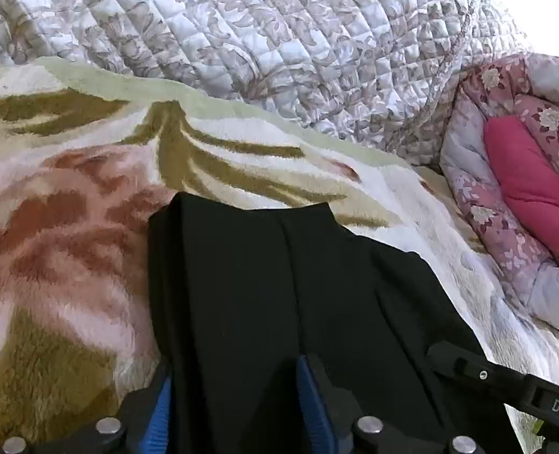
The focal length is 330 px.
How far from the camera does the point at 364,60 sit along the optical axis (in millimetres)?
434

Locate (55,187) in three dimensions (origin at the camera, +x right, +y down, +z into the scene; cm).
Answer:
(-12.8, -2.8, 15.7)

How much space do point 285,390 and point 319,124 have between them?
1.443 ft

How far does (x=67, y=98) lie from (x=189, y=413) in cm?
28.8

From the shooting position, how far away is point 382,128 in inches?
21.01

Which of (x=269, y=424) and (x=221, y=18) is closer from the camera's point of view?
(x=269, y=424)

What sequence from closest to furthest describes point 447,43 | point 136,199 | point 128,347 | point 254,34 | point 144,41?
point 128,347, point 136,199, point 144,41, point 254,34, point 447,43

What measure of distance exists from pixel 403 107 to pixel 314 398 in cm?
53.1

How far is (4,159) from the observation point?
0.542 feet

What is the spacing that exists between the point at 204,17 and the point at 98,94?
172 mm

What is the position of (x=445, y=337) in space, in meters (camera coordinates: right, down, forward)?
(0.102, 0.062, 0.172)

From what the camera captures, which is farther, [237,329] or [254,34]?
[254,34]

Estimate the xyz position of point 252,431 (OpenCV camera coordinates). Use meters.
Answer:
(-0.007, 0.068, 0.094)

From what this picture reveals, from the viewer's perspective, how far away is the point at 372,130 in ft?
1.734

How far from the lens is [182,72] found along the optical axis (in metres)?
0.369

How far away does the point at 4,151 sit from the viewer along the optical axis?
168 mm

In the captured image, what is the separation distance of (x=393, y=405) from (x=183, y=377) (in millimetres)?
97

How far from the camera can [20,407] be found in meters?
0.074

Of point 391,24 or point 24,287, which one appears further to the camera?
point 391,24

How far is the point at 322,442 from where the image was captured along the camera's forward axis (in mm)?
71

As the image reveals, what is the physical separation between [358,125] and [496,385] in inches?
17.67

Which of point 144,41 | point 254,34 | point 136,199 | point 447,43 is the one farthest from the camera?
point 447,43

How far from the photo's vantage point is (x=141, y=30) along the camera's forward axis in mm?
319
